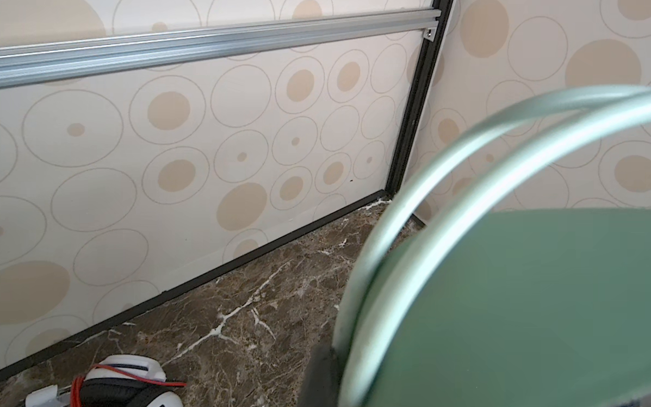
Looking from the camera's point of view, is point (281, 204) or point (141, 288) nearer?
point (141, 288)

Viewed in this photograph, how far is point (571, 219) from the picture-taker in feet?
0.242

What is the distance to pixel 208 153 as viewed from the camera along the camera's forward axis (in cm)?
60.6

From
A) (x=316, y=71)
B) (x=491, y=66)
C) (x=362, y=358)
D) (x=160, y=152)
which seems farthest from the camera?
(x=491, y=66)

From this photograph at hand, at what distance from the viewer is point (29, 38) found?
1.260 feet

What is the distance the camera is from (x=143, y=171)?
55.7cm

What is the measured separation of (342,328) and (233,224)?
0.680 m

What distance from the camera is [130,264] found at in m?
0.645

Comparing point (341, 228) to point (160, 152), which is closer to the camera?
point (160, 152)

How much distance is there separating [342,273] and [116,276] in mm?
397

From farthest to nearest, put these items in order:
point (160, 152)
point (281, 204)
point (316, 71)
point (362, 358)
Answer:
point (281, 204), point (316, 71), point (160, 152), point (362, 358)

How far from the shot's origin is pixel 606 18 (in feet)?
1.673

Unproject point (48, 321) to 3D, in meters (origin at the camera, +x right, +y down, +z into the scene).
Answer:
(-0.423, 0.164, 0.609)

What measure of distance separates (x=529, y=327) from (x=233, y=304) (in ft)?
2.209

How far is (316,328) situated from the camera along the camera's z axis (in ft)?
2.205

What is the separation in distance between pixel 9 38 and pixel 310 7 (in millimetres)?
370

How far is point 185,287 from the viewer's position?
0.721 meters

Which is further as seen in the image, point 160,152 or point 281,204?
point 281,204

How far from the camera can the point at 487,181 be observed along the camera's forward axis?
65 millimetres

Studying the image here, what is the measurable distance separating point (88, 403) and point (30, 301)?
186mm

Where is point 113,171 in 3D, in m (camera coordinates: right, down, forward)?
(-0.297, -0.045, 0.530)

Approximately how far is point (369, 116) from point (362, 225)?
0.237m

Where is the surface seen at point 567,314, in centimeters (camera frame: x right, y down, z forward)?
(3.8, 1.6, 5.8)
